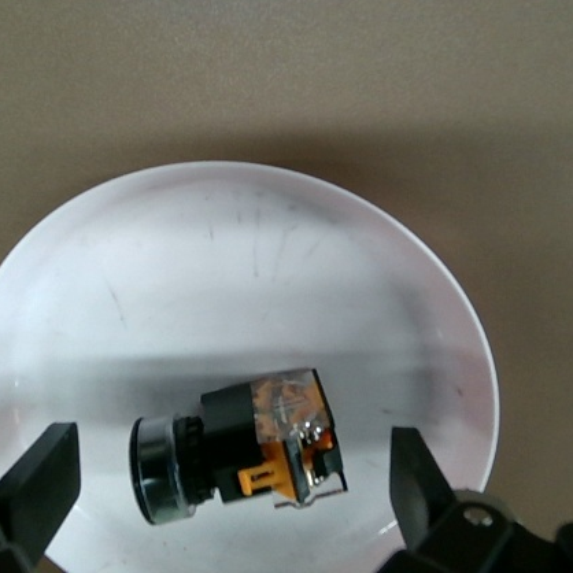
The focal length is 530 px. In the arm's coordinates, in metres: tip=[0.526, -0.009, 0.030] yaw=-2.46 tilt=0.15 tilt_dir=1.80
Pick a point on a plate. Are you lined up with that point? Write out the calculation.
Plate: pixel (181, 281)
Where the gripper would land: (242, 425)
Gap right in the image ≈ -0.025 m
Gap up in the image ≈ 0.039 m
Image right, in the arm's axes = (cos(yaw), sin(yaw)) = (cos(-2.46), sin(-2.46)) = (-0.777, -0.630)
Image up, in the arm's axes = (-sin(yaw), cos(yaw)) = (0.630, -0.777)
Move = gap right × image right + gap up × image up = -0.025 × (-0.777, -0.630) + 0.039 × (0.630, -0.777) = (0.044, -0.015) m
Goal = tip + move = (0.526, -0.009) + (0.044, -0.015) = (0.570, -0.024) m
Distance to move = √(0.044² + (-0.015)²) = 0.046 m
Lined up (within 0.02 m)? 0.046 ≥ 0.02, so no
